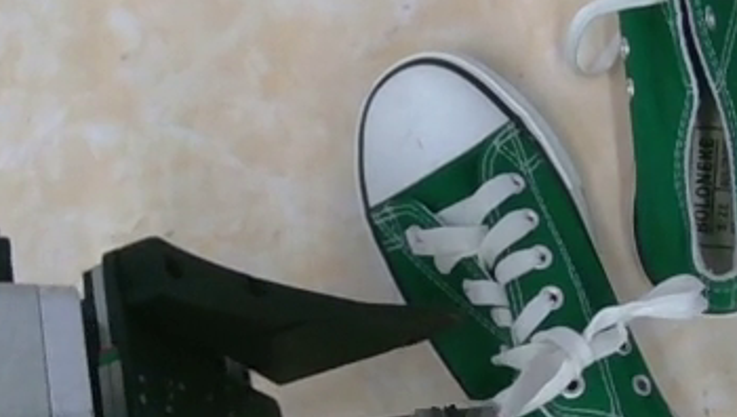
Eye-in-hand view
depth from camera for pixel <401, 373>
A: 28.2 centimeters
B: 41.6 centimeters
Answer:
B
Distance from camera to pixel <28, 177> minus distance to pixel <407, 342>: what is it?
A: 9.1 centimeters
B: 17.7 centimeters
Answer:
B
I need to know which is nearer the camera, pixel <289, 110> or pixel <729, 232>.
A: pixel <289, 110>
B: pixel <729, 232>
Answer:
B
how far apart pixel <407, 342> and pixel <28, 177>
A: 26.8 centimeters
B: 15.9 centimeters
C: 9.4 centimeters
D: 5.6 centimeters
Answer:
A
